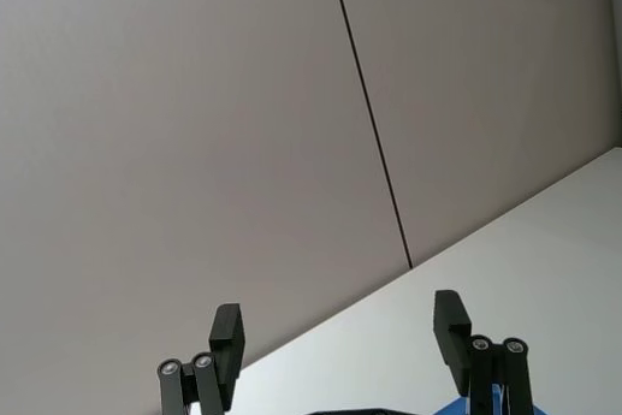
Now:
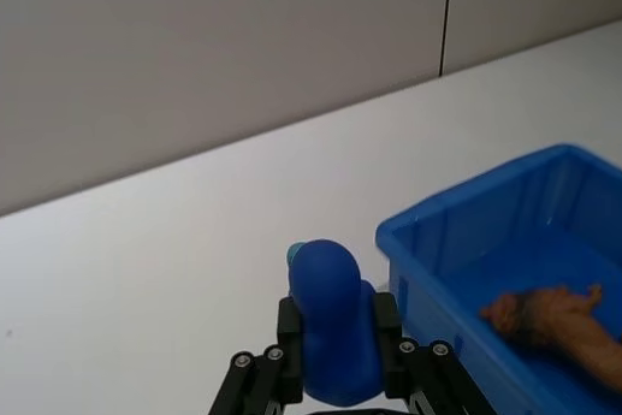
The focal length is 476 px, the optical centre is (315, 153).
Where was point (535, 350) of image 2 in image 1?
out of view
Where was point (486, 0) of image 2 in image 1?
[436, 188]
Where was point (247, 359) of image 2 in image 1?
on the gripper
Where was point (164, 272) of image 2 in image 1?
out of view
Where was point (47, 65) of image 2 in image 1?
[15, 368]
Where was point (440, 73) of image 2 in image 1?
[411, 266]
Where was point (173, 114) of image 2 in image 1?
[142, 378]
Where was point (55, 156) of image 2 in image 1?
out of view
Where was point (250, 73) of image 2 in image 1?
[211, 321]
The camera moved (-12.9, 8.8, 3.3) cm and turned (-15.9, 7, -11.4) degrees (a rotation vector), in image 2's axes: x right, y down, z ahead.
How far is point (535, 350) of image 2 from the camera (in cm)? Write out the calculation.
Same point in image 1: out of view, so can't triangulate
Estimated depth ≈ 27.9 cm
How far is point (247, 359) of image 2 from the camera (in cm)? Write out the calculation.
Same point in image 1: it moves with the camera, so can't triangulate
Estimated depth ≈ 15.2 cm
